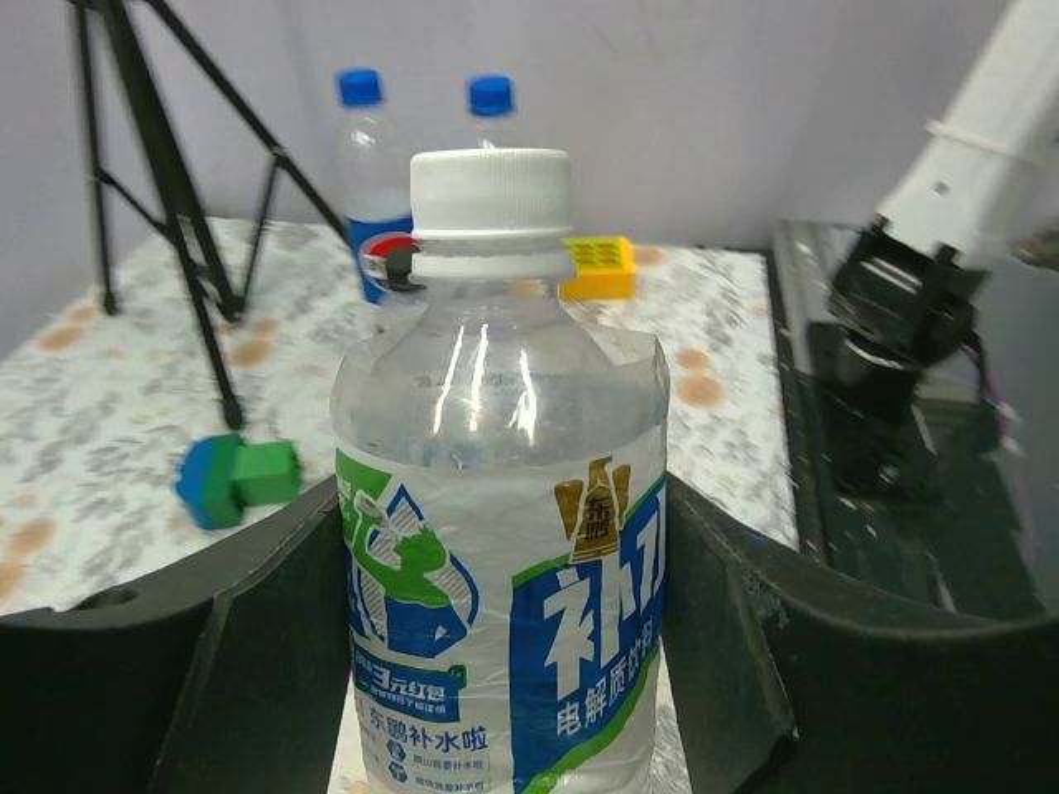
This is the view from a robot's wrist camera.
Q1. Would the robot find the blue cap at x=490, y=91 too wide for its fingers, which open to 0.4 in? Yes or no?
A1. Yes.

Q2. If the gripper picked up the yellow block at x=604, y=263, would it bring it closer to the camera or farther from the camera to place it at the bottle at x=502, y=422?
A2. Closer.

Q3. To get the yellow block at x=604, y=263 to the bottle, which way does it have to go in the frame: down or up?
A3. Down.

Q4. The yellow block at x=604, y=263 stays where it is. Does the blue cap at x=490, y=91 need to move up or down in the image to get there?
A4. Down.

